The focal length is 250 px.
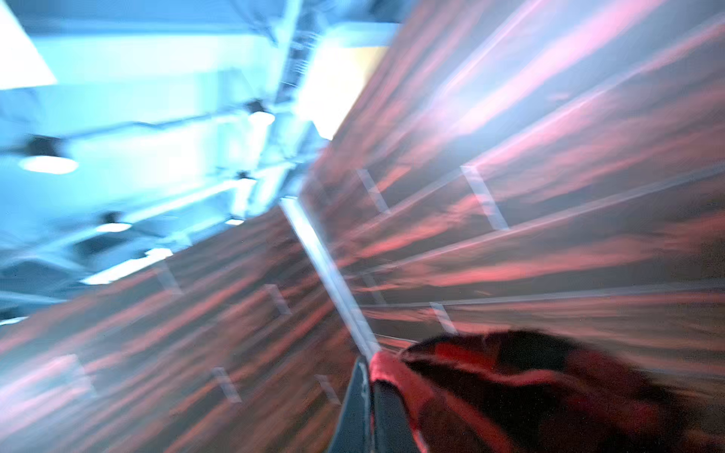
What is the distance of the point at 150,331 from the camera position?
0.704 meters

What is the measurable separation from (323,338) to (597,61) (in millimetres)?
939

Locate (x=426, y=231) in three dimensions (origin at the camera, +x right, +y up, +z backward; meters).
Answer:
(0.135, -0.019, -0.562)

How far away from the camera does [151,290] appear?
0.735 meters

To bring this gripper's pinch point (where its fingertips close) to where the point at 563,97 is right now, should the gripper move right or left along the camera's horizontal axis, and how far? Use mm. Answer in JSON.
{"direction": "right", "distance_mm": 245}

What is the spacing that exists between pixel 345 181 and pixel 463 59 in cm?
41.9

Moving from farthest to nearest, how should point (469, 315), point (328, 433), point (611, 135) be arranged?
point (328, 433), point (469, 315), point (611, 135)

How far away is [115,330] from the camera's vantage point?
672mm

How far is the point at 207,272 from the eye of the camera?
815mm

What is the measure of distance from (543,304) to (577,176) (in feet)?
0.682

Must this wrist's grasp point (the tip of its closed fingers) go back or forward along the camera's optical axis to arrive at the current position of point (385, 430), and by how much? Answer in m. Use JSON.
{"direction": "back", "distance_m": 0.033}

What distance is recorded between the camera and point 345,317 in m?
0.971

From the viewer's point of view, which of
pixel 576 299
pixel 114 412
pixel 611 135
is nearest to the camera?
pixel 611 135

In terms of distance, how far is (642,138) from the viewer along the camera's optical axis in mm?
275

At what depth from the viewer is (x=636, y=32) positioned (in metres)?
0.253

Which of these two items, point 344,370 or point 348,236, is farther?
point 344,370

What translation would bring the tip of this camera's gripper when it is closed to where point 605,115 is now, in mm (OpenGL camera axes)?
(276, 166, -196)

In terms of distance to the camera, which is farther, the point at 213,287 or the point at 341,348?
the point at 341,348

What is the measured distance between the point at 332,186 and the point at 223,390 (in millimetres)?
647

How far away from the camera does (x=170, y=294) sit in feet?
2.466

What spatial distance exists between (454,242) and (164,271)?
830mm

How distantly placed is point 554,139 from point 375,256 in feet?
1.676

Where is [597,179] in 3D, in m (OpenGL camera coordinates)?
(0.289, 0.050, -0.316)

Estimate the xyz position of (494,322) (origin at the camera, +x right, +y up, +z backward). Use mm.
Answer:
(261, -189, -511)

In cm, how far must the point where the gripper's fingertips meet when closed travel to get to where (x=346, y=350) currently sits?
93.4

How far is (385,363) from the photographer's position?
0.286 ft

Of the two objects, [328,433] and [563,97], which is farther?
[328,433]
